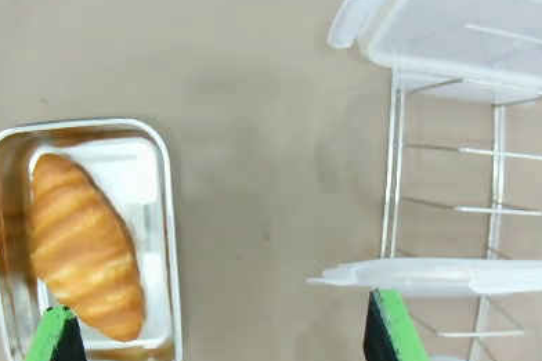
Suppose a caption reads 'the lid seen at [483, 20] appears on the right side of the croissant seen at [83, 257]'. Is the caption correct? Yes.
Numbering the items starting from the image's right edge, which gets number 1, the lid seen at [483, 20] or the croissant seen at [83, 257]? The lid.
